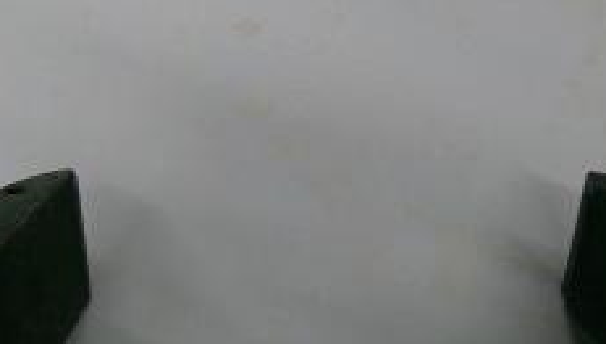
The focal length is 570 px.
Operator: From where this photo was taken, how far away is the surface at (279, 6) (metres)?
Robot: 0.13 meters
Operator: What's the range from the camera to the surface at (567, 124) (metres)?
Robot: 0.12 meters
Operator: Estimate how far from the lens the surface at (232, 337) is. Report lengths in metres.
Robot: 0.10 meters
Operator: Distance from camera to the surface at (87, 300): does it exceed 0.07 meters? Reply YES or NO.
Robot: YES
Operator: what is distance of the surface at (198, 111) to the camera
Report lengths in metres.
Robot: 0.12 meters
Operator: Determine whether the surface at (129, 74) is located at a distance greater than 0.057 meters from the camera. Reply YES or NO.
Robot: YES
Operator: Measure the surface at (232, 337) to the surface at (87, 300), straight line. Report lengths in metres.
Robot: 0.03 meters
